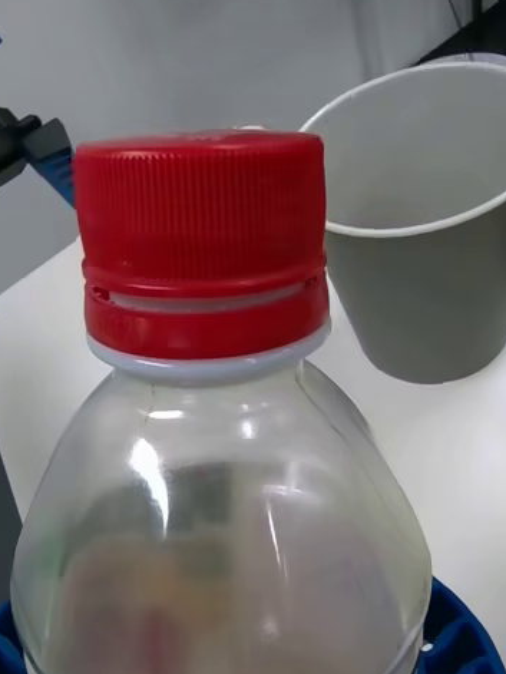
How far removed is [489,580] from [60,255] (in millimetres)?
791

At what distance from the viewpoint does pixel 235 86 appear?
192.6cm

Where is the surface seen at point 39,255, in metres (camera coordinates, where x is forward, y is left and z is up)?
(1.827, 0.696, 0.263)

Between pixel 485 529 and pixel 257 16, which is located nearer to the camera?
pixel 485 529

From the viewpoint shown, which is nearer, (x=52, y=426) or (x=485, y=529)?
(x=485, y=529)

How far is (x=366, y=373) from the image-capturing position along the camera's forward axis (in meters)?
0.61

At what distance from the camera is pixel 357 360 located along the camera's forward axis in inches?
24.57

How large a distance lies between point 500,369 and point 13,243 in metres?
1.59

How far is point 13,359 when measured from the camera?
2.665 ft

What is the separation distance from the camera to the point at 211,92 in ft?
6.18

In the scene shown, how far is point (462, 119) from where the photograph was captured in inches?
20.64

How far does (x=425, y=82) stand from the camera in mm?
516

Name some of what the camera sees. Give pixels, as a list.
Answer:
- bottle [222,600]

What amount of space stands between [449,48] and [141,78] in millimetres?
1290

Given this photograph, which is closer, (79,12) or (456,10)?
(79,12)

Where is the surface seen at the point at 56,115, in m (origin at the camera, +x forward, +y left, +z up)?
(1.645, 0.569, 0.640)

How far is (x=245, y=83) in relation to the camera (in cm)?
194.1

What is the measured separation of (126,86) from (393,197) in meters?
1.37
